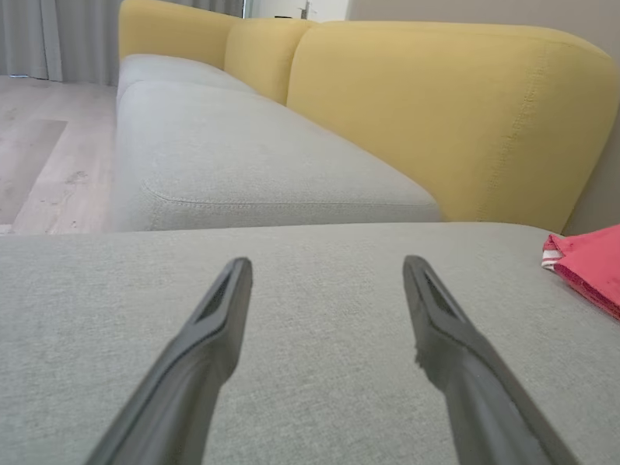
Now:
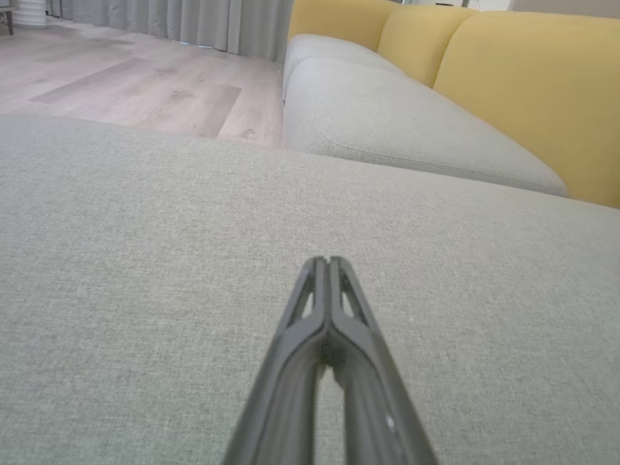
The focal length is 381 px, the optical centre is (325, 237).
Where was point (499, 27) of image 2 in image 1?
[341, 38]
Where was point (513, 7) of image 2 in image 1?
[350, 16]
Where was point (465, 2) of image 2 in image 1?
[304, 14]
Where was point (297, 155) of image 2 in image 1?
[67, 257]
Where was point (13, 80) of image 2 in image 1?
out of view
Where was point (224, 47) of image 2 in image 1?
[44, 75]
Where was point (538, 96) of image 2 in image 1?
[391, 106]
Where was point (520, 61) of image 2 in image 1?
[367, 71]
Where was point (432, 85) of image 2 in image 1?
[285, 101]
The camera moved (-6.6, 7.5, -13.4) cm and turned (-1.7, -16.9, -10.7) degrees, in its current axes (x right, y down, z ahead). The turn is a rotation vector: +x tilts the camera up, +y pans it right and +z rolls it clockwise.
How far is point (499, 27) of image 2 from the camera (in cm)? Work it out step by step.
Match in image 1: (341, 38)
Lens distortion: small
With the camera's turn undone = (341, 38) rotated by (1.7, 16.9, 10.7) degrees = (502, 26)
Disparity in x = 502 − 499 = 3 px, too small to triangulate
Depth by eye ≈ 123.0 cm
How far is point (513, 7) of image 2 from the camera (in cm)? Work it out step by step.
Match in image 1: (350, 16)
Lens distortion: too large to triangulate
Depth by eye ≈ 168.6 cm
